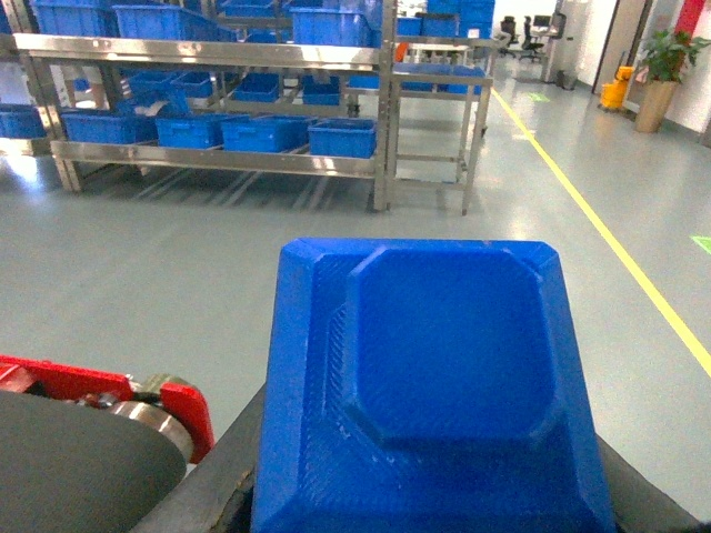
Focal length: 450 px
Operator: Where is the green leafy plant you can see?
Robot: In a tall tan pot by the right wall
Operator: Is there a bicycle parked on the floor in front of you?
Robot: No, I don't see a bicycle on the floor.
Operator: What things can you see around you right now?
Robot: I can see blue bins, metal shelves, a potted plant, a yellow floor line, some office chairs and a big blue object up close.
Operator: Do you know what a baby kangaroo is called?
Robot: A baby kangaroo is called a joey.
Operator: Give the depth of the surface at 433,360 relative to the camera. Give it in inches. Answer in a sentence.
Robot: The surface at 433,360 has a depth from the camera of 2.5 inches.
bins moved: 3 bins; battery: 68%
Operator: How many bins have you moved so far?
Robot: I have moved 3 bins so far.
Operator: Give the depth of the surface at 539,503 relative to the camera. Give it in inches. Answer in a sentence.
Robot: From the viewpoint of this photo, the surface at 539,503 is 2.4 inches away.
